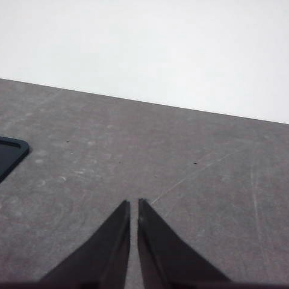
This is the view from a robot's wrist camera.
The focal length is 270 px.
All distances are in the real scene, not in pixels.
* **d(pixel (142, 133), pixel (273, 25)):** 39.7 centimetres
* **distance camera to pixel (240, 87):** 70.0 centimetres
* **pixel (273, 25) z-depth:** 63.4 centimetres
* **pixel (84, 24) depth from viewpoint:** 66.0 centimetres
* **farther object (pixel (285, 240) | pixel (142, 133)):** pixel (142, 133)
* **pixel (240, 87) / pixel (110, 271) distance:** 69.8 centimetres
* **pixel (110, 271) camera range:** 7.3 centimetres
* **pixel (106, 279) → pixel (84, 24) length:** 69.0 centimetres
